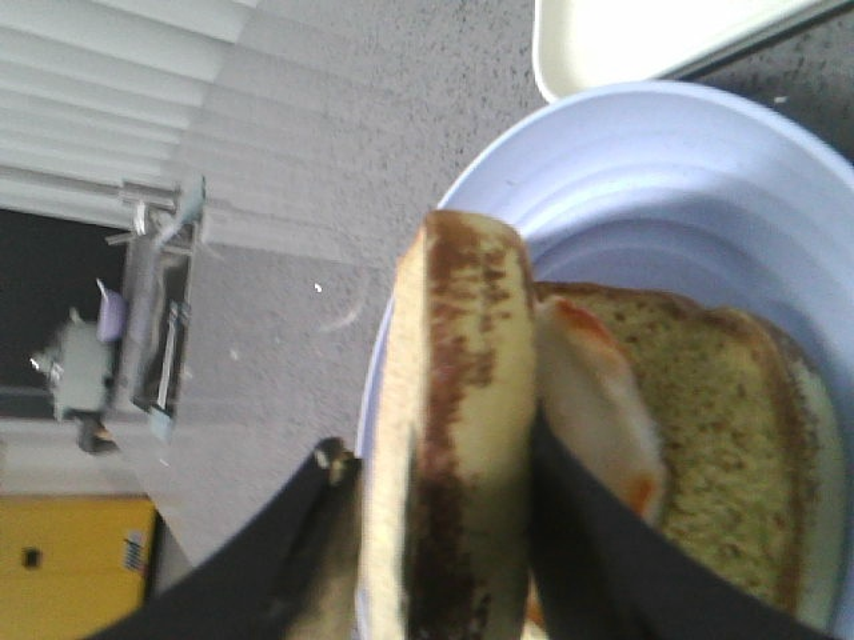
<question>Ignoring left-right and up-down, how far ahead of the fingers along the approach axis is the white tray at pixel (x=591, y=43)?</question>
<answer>Approx. 0.144 m.</answer>
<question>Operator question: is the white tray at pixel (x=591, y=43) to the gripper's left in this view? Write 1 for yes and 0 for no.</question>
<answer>0</answer>
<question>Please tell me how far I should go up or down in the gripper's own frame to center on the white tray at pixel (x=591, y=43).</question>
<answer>Up: 0.075 m.</answer>
